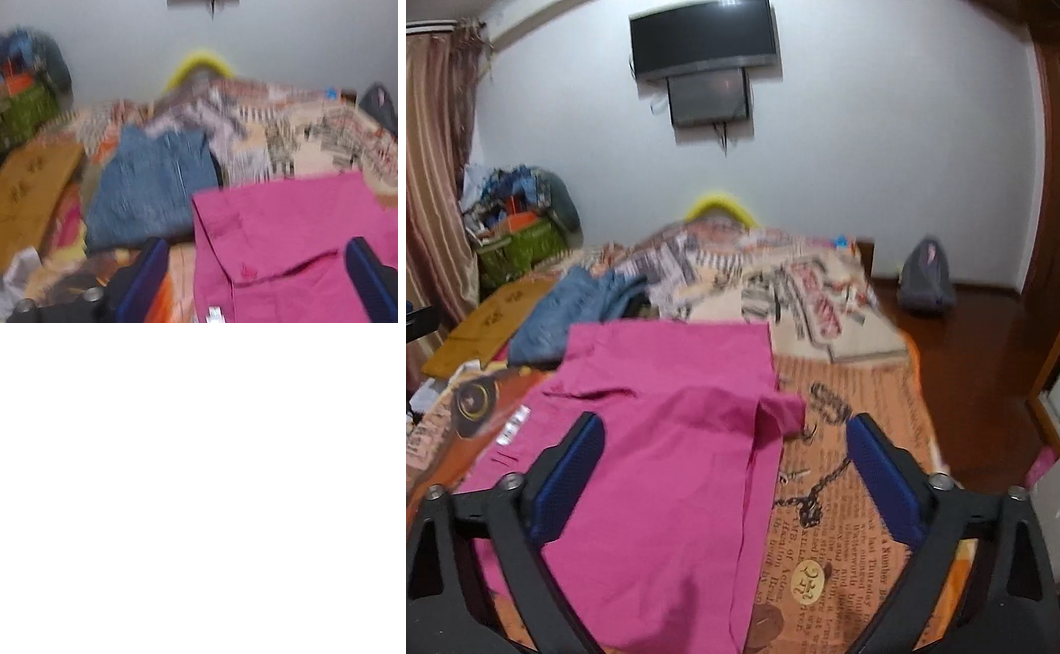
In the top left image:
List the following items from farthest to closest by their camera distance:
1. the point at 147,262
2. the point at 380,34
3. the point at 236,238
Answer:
the point at 380,34 → the point at 236,238 → the point at 147,262

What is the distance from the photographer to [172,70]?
1578 millimetres

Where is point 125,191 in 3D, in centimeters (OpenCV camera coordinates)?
(-12.6, 5.0, 43.7)

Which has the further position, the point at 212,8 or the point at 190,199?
the point at 212,8

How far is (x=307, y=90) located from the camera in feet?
5.344

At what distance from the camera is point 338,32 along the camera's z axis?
138.9 cm

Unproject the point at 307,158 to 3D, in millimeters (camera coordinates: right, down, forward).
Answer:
(206, -5, 478)

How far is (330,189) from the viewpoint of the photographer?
406 millimetres

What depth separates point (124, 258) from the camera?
383mm

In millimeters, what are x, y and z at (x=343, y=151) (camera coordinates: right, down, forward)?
(296, -22, 491)

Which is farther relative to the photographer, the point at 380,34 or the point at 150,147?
the point at 380,34

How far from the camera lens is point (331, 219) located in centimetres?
35.1

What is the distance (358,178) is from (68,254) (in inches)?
21.44

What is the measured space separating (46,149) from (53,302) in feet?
2.251

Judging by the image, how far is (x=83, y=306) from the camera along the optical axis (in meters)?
0.072

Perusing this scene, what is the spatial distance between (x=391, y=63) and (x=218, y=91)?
1.533 m

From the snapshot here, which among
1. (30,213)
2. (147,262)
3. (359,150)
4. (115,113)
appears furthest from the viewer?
(115,113)

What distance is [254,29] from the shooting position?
1426 mm

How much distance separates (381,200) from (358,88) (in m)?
1.551

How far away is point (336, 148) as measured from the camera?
498 mm

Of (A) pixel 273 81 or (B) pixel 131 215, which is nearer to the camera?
(B) pixel 131 215

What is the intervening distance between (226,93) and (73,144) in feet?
1.761

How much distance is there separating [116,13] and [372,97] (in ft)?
5.692
